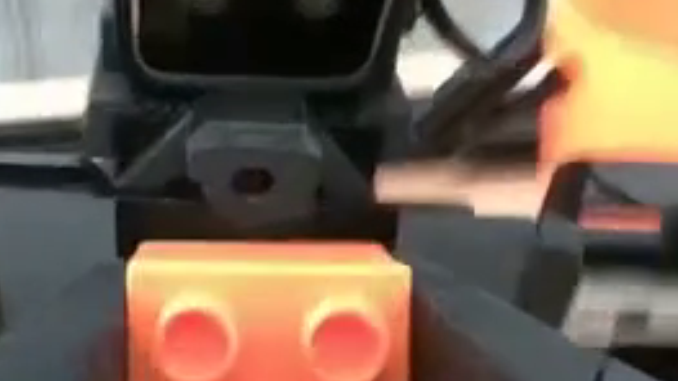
Estimate the distance between the camera and point x=277, y=65. In centimetres, please. Answer: 14.9 cm
Q: distance between point x=277, y=65 and point x=132, y=186 in centimetres? Answer: 3.3 cm
Give me the range from the camera to point x=653, y=284. In centimetres, please. Answer: 15.8 cm
Tell me the distance from the viewpoint to point x=132, y=186. In centimetres, please. Answer: 14.0 cm
